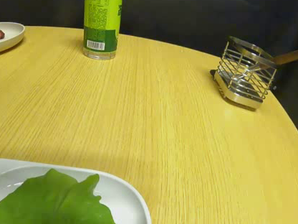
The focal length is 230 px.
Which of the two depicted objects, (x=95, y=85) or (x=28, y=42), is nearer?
(x=95, y=85)

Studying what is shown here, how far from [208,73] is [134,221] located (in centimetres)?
39.4

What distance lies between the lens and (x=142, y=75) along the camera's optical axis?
0.392m

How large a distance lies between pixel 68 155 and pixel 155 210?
10.0 cm

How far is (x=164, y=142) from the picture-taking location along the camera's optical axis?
0.264 metres

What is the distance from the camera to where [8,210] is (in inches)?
4.90

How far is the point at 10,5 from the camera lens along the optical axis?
540 mm

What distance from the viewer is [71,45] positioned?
0.460 metres

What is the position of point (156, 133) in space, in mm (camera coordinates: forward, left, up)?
(274, -9, -27)

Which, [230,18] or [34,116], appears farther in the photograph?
[230,18]

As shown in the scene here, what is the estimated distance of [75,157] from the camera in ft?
0.692

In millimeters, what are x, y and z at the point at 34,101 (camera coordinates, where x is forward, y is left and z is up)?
(269, 140, 18)

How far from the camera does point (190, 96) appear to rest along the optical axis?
37.3 cm

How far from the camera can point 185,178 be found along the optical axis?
22.7cm

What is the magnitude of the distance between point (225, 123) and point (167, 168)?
0.147m

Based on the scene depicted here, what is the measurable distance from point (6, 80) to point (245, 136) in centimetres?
36.1

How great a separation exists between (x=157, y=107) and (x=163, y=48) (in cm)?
28.9

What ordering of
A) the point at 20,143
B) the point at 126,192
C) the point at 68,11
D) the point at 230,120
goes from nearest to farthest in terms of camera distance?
the point at 126,192, the point at 20,143, the point at 230,120, the point at 68,11

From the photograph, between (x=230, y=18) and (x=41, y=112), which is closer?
(x=41, y=112)

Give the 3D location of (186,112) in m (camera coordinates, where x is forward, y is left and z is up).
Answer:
(0.329, -0.053, 0.001)

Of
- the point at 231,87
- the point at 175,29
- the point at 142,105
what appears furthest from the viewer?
the point at 175,29

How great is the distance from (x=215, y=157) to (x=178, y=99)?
12.1 centimetres

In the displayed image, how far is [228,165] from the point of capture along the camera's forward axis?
0.262 metres
